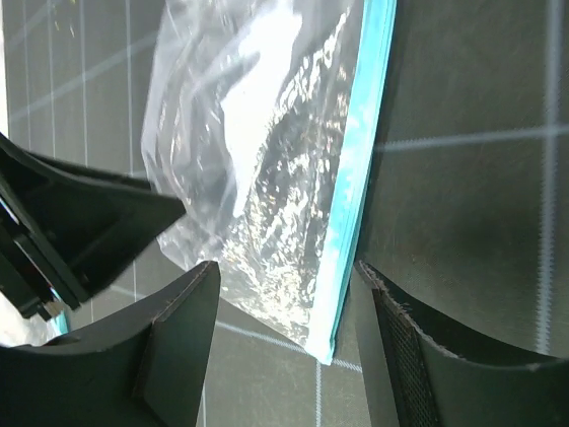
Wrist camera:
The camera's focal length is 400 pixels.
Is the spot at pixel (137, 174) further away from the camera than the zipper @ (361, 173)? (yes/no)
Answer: Yes.
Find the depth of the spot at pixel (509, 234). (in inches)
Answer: 5.7 inches.
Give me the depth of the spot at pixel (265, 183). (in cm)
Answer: 23.8 centimeters.
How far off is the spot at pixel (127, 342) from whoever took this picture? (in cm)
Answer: 7.1 centimeters.
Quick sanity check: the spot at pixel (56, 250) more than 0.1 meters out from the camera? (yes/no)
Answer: Yes.
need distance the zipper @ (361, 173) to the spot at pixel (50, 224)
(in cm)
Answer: 15.0 centimeters.
